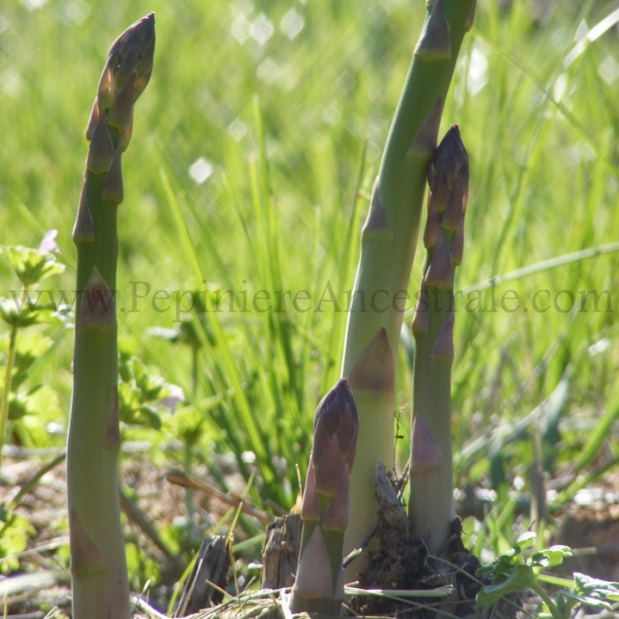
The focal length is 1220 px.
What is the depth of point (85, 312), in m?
0.41
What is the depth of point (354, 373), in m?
0.43
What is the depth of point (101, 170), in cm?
40.1
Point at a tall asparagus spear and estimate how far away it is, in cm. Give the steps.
Position in the image: (436, 347)
Edges: (430, 552), (455, 124)
Size in pixels = sqrt((455 - 430)**2 + (552 - 124)**2) = 429 px
Physical size ~ 15.0 cm
Depth = focal length * physical size / size in pixels = 1220 * 15.0 / 429 = 42.7 cm
